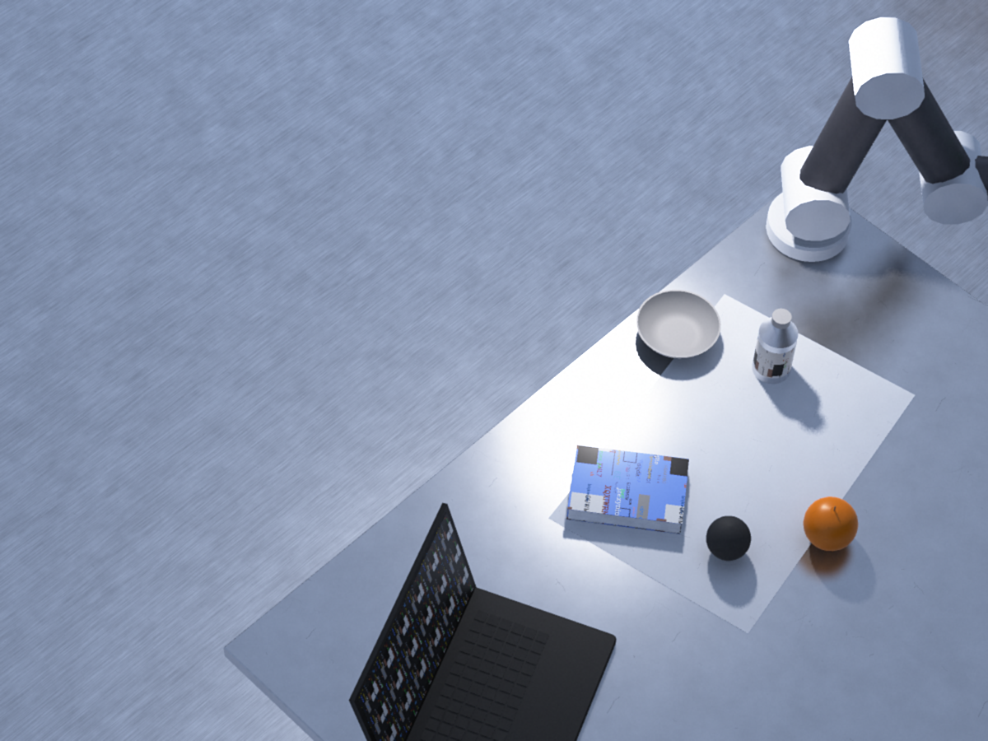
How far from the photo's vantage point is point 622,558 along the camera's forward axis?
11.469 ft

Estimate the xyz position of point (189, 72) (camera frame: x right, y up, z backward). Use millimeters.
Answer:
(-640, 626, -4927)

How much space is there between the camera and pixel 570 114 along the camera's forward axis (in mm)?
4884

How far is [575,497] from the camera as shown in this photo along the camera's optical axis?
3522 millimetres

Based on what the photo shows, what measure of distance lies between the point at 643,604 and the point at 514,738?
298 millimetres

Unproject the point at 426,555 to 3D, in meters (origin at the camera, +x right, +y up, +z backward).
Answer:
(-0.094, -0.257, -3.255)

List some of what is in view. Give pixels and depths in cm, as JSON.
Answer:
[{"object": "ball", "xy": [728, 538], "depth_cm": 344.8}, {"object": "bowl", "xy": [678, 323], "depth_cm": 375.0}]

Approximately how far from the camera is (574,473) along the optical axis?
354.8 centimetres

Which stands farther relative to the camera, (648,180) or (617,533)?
(648,180)

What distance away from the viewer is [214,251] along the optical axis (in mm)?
4648

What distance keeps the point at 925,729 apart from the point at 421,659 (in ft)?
2.379

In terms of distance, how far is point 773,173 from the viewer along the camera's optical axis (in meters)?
4.804

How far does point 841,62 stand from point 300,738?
1933 mm

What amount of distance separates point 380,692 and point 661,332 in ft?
2.808

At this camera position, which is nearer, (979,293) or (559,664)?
(559,664)

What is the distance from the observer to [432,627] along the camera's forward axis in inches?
130.65

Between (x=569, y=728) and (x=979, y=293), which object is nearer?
(x=569, y=728)

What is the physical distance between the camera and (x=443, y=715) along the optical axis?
3.323 metres
